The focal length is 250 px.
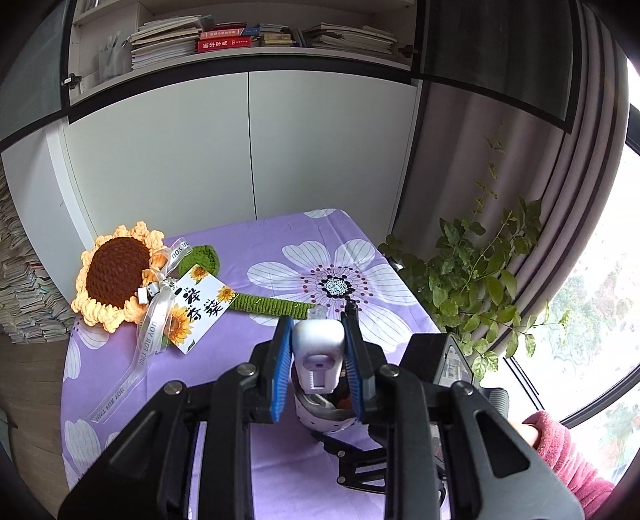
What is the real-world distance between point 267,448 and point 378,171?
824mm

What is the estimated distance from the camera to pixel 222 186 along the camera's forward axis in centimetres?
62.2

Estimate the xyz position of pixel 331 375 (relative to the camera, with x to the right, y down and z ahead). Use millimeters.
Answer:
(6, 61, 122)

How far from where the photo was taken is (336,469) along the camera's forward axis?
18.7cm

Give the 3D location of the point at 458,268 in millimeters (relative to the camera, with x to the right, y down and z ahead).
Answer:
(350, 18, 559)

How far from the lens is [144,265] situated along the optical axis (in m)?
0.313

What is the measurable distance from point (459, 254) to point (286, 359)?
0.515 m

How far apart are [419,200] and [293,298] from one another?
2.396 feet

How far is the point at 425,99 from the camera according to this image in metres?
0.663

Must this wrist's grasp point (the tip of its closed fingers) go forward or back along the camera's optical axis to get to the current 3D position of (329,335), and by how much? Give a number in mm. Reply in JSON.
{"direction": "back", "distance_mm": 21}

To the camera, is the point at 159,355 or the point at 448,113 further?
the point at 448,113

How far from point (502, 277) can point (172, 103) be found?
0.930 meters

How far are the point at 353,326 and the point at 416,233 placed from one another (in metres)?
0.927

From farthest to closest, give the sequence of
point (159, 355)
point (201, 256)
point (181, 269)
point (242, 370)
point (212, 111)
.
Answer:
point (212, 111) > point (201, 256) > point (181, 269) > point (159, 355) > point (242, 370)

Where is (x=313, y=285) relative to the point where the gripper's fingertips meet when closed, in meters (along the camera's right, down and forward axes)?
(-0.012, 0.001, 0.249)

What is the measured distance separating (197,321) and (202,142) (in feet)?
1.533

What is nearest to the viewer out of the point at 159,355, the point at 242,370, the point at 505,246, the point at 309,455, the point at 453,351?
the point at 242,370

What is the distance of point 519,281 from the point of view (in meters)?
0.544

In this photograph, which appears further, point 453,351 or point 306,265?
point 306,265

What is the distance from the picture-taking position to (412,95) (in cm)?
63.1

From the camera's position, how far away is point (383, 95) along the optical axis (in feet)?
1.991

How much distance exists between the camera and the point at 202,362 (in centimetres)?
26.7

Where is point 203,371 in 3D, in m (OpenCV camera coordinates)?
(-0.147, 0.136, 0.259)

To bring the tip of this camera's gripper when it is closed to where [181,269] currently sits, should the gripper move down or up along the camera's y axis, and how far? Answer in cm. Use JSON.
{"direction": "up", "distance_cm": 2.4}

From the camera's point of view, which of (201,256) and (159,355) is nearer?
(159,355)

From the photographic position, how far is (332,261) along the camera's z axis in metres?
0.422

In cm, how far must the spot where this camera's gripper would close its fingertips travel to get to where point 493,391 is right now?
16.6
